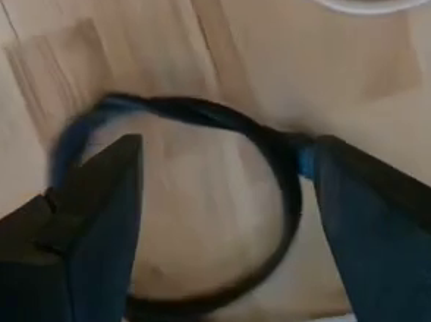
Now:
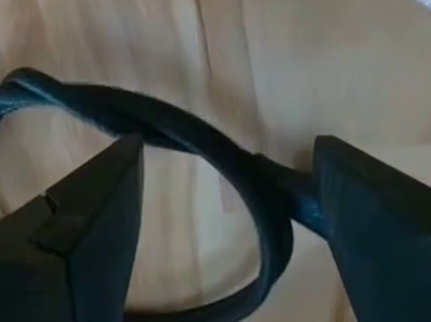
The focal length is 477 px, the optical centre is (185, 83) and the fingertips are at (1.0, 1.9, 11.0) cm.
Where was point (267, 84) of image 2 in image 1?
[257, 77]
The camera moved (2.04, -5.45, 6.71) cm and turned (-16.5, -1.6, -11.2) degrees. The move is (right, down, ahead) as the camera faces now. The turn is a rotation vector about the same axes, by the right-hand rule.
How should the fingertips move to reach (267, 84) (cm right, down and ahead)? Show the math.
In image 1: (257, 77)
Lens distortion: small
With the camera's turn undone = (257, 77) rotated by (16.5, 1.6, 11.2) degrees = (288, -48)
Parallax in y = -48 - 84 = -132 px
Pixels from centre = -48 - 83 = -131 px
Depth = (focal length * move down - pixels from centre * move ahead) / parallax = (477 * (-5.45) - (-131) * 6.71) / (-132) = (-2599.65 - (-879.01)) / (-132) = -1720.64 / (-132) = 13.0 cm
Right of the camera = (x - centre x) * depth / focal length = (267 - 185) * 13.0 / 477 = 2.2 cm
Down from the camera = (y - centre y) * depth / focal length = (84 - 83) * 13.0 / 477 = 0.0 cm
Offset = (right, down, depth) - fingertips = (2.2, 0.0, 13.0) - (1.0, 1.9, 11.0) = (1.2, -1.9, 2.0) cm
Is that point where the fingertips would close? no
